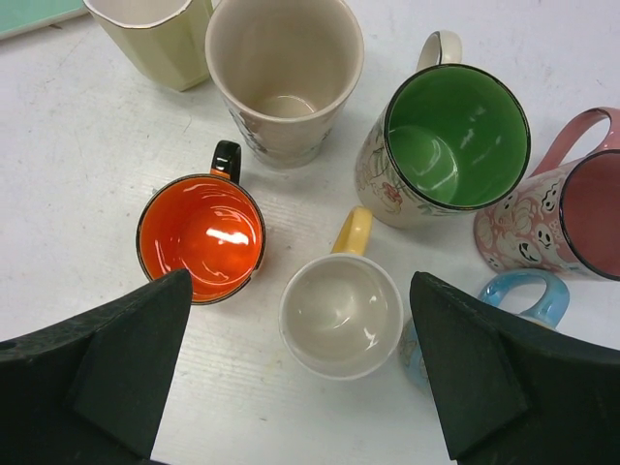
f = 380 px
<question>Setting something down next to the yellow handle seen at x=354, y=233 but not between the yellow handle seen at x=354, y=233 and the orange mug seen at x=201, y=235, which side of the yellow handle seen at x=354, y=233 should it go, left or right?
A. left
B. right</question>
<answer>B</answer>
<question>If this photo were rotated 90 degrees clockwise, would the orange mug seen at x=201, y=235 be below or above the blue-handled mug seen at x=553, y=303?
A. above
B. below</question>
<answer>A</answer>
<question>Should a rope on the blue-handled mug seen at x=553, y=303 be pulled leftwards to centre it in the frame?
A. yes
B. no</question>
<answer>A</answer>
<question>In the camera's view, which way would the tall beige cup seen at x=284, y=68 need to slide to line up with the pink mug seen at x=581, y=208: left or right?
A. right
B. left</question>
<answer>A</answer>
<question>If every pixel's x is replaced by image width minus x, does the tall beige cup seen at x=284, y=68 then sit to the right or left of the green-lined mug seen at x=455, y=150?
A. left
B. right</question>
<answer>B</answer>
